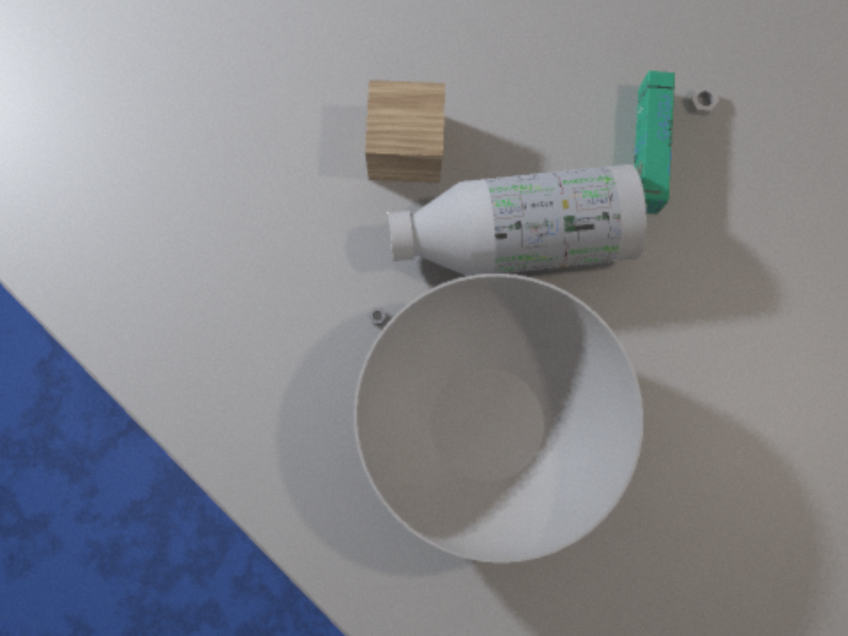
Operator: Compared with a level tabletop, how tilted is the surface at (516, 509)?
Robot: 41°
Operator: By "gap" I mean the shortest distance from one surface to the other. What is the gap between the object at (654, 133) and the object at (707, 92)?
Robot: 16 millimetres
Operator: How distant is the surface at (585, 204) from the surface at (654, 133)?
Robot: 83 millimetres
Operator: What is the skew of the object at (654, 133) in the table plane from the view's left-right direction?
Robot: 85°
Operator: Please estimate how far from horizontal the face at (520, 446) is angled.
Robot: 0°
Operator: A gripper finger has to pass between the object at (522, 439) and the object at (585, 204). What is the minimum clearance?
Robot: 16 millimetres
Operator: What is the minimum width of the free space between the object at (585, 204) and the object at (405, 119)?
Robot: 15 millimetres
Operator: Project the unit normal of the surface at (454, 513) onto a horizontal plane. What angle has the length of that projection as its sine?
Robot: 44°
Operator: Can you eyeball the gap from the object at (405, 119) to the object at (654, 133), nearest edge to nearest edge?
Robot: 126 millimetres
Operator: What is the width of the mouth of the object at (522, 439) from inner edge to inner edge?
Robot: 155 millimetres
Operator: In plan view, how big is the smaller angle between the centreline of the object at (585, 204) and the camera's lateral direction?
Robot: 6°
